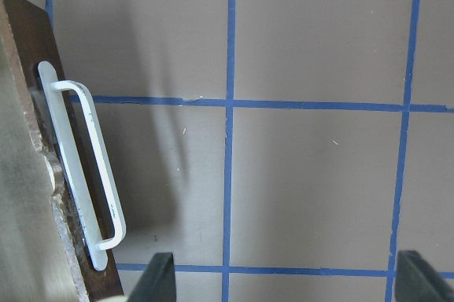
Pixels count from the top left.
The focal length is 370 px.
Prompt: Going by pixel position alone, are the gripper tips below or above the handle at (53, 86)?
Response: below

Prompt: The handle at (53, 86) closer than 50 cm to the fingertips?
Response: yep

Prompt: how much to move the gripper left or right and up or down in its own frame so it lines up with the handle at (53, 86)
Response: left: 20.6 cm / up: 7.8 cm

